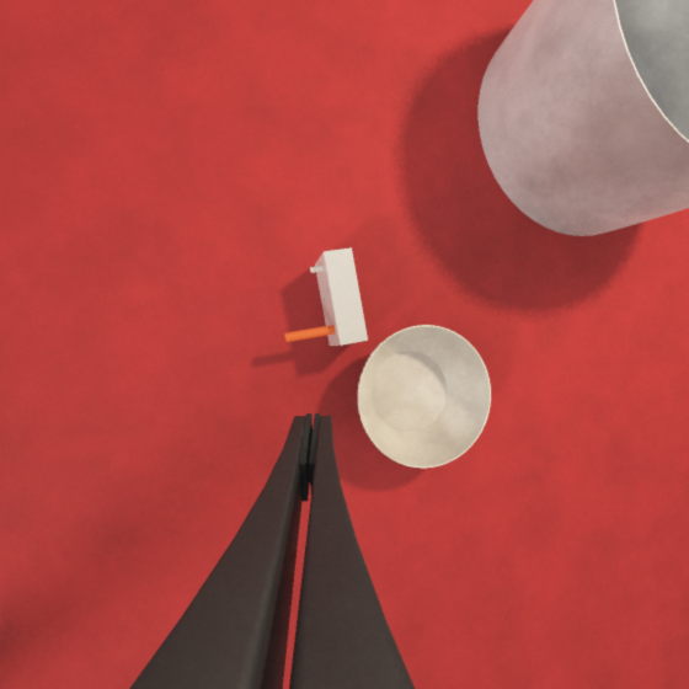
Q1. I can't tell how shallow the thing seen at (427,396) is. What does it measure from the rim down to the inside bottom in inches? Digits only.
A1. 1.5

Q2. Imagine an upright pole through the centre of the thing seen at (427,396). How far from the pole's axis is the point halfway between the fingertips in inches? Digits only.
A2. 4.7

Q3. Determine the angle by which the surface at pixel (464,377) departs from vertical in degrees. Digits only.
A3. 33

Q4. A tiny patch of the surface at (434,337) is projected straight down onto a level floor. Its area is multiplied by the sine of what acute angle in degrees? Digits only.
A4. 28

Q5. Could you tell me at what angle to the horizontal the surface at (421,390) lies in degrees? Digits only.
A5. 0

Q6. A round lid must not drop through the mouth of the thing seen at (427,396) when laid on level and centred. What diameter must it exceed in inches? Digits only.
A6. 4.5

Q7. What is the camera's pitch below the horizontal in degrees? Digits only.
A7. 77

